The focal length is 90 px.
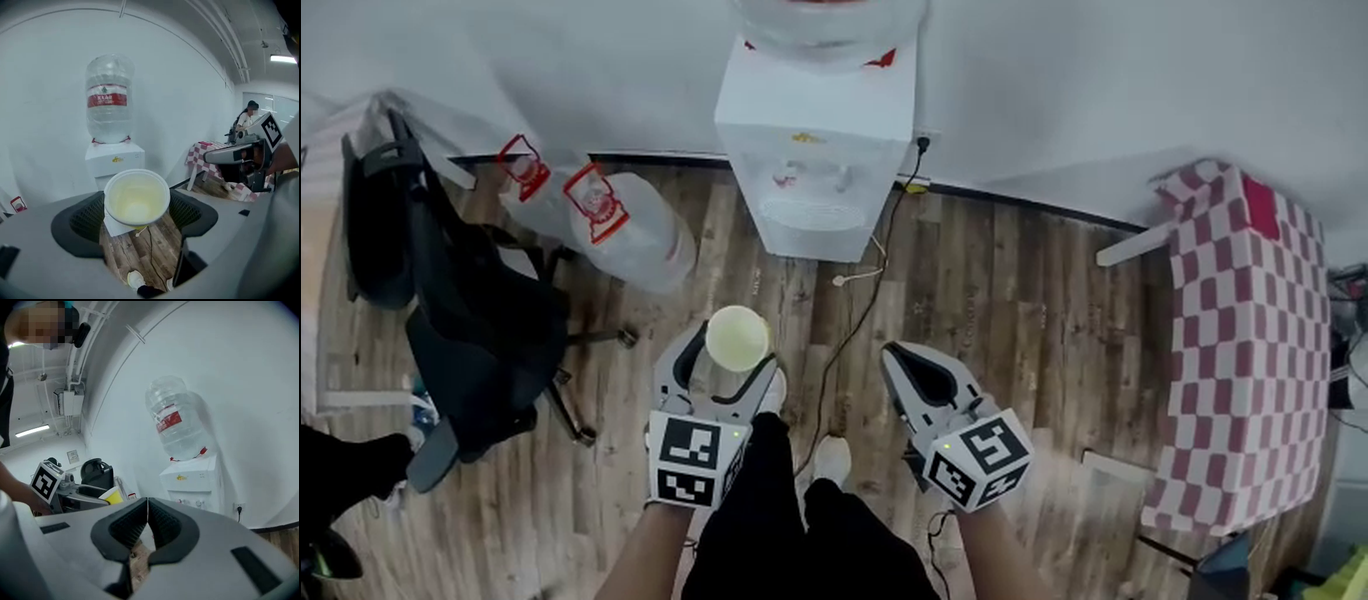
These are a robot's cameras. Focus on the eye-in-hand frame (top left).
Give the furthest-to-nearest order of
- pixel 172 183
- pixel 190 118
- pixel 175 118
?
pixel 172 183, pixel 190 118, pixel 175 118

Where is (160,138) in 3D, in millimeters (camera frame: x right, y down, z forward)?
(110, -103, 845)

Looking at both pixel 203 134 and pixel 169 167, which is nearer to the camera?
pixel 169 167

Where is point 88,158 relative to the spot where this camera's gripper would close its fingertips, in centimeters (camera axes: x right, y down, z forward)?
(-23.7, -1.5, 19.5)

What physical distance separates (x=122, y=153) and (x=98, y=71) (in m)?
0.378

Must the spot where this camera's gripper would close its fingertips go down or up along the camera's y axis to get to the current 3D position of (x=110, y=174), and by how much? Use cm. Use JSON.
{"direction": "down", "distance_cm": 6.2}

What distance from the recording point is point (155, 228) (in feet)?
2.290

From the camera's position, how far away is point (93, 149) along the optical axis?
37.4 cm

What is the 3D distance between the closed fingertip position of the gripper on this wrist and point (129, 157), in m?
0.302

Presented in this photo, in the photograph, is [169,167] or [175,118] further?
[169,167]

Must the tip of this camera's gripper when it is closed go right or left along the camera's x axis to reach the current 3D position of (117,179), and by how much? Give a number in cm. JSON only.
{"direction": "left", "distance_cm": 2.7}

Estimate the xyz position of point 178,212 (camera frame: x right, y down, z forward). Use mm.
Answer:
(28, 57, 70)

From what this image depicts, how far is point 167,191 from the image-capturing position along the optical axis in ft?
0.252

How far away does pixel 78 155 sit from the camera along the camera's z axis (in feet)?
1.580

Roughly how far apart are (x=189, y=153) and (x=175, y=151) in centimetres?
27.5

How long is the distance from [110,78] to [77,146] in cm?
46.1

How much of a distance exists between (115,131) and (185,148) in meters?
0.942

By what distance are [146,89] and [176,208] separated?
2.484ft

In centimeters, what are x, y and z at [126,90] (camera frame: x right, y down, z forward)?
(-9.9, -27.9, 36.1)

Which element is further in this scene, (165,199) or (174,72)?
(174,72)

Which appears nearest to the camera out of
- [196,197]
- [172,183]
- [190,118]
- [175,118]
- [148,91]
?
[196,197]

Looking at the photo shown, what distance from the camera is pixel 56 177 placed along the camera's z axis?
1.366 feet

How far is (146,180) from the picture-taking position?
0.309ft

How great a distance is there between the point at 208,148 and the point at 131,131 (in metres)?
0.916

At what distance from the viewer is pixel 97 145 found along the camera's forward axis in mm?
395

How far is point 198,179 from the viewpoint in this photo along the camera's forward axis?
1.563 meters

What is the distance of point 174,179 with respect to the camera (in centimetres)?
123.8
